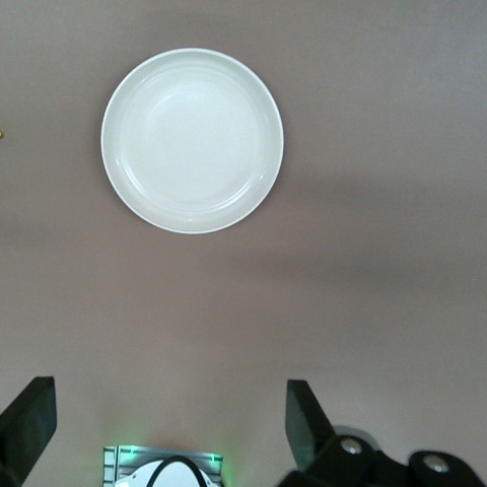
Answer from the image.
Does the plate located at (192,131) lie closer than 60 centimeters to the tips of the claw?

yes

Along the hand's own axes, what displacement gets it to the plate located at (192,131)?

right: 0.4 centimeters, up: 15.4 centimeters, forward: 29.5 centimeters

